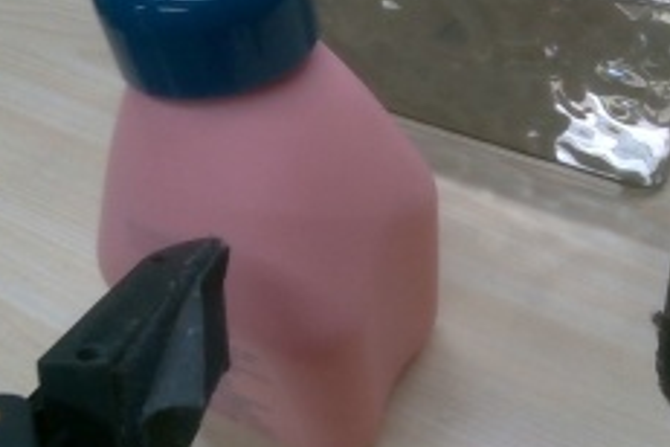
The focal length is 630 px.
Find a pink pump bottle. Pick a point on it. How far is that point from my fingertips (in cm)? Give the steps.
Where the fingertips would meet: pixel (434, 268), depth: about 11.2 cm
Pink pump bottle: pixel (265, 158), depth: about 11.8 cm
Forward = object depth - fingertip depth = 11.8 - 11.2 = 0.6 cm
Right of the fingertips: about -3.1 cm
Down from the fingertips: about -2.0 cm
Distance = sqrt(forward^2 + right^2 + down^2) = sqrt(0.6^2 + (-3.1)^2 + (-2.0)^2) = 3.7 cm
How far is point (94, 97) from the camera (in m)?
0.32
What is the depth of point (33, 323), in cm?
22.4
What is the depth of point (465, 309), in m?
0.21
